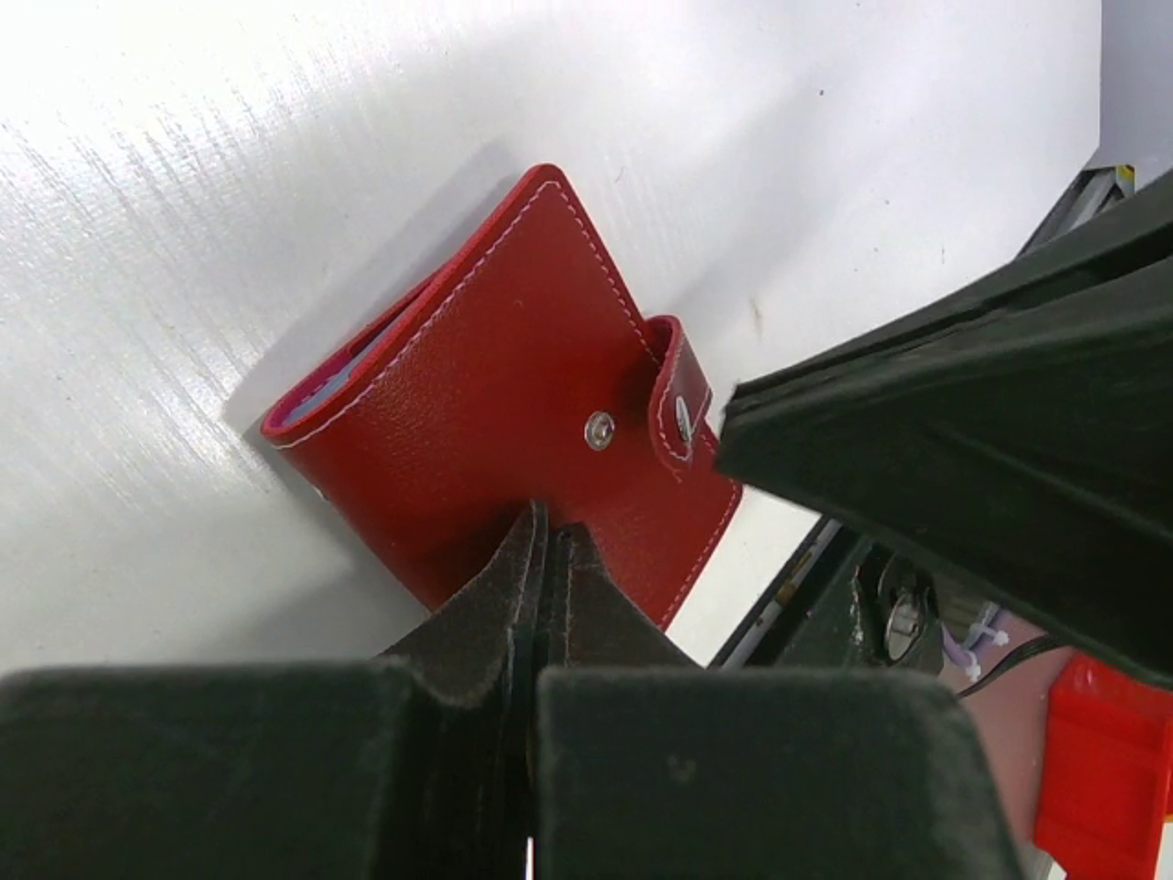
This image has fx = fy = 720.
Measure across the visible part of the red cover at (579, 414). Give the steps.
Real span ≈ 7.8 cm
Edges: (401, 578), (679, 323)
Span in pixels = √((679 − 401)² + (578 − 323)²) = 377 px
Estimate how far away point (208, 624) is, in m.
0.118
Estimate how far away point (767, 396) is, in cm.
12.6
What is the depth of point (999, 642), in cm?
40.7
